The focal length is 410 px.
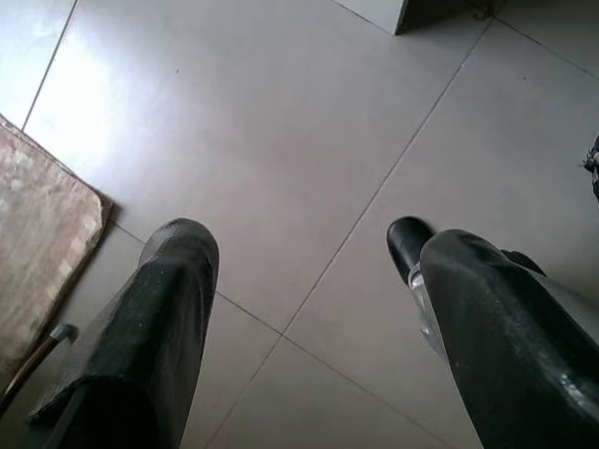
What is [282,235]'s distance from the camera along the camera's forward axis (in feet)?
2.229

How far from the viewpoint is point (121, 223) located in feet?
2.355

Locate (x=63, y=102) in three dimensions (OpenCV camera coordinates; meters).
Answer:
(-0.409, -0.212, 0.698)

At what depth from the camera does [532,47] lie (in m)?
0.581

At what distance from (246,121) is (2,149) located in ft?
1.500

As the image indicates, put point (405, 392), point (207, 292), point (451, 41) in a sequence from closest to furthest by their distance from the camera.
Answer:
point (207, 292), point (451, 41), point (405, 392)

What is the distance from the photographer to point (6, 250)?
753 mm

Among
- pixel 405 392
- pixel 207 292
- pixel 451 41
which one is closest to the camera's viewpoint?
pixel 207 292

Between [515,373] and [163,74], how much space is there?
70.5cm

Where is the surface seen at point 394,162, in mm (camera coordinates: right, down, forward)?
(148, -97, 636)

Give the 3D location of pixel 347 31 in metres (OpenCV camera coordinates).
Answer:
(0.073, -0.291, 0.611)

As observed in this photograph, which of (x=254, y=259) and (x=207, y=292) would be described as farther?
(x=254, y=259)

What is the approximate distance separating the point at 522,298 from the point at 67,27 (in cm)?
81.9

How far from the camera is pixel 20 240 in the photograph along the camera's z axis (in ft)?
2.448

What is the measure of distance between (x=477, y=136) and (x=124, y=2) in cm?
59.8

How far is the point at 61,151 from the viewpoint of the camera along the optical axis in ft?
2.335

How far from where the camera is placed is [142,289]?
6.7 cm

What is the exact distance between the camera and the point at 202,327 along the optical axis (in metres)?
0.089

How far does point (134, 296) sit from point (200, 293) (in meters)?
0.017

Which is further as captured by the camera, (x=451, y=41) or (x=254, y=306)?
(x=254, y=306)

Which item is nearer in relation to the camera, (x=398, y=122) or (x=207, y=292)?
(x=207, y=292)

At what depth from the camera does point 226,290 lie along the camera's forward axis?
71.0 cm

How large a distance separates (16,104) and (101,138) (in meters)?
0.171
